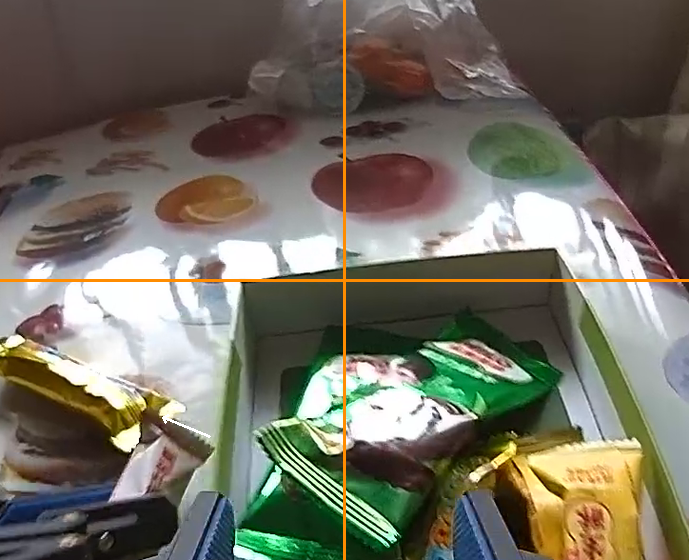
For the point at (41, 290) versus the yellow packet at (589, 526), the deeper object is the point at (41, 290).
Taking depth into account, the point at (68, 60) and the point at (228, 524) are 0.615 m apart.
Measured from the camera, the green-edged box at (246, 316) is 0.263 m away.
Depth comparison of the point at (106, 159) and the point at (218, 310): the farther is the point at (106, 159).
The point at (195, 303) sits 0.312 m from the camera.
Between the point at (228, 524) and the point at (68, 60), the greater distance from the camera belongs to the point at (68, 60).
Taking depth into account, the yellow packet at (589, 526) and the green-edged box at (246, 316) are 0.173 m apart.
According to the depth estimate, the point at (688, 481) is 0.189 m from the camera.
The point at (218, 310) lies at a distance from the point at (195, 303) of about 0.017 m.
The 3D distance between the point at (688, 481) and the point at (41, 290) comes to 0.372 m.
